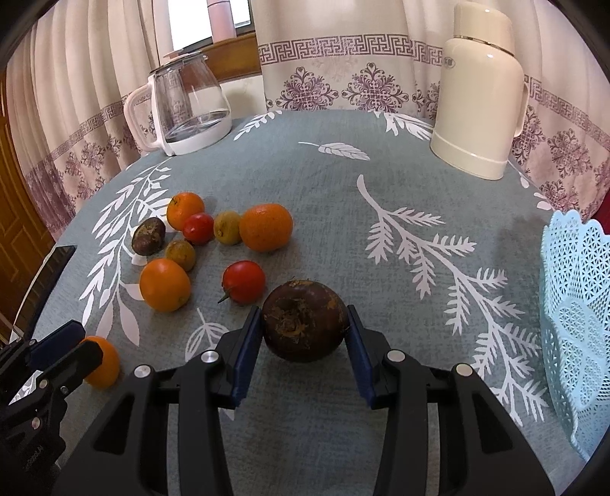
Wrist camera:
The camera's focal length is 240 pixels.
In this picture, how far from the camera is point (227,126) (mm)? A rough figure will do.
=> 392
In this picture, how far from the camera is point (313,427) (mm)? A rough figure will do.
=> 94
In this picture, how far from the camera is point (405,331) (mm)? A rough figure will do.
=> 124
In this picture, how far from the camera is point (236,355) (mm)? A rough figure will do.
=> 81
In this picture, how far from the camera is point (355,135) (mm)? A rough figure will do.
=> 315
In this picture, how far from the camera is point (308,248) (mm)? A rough figure will do.
=> 177
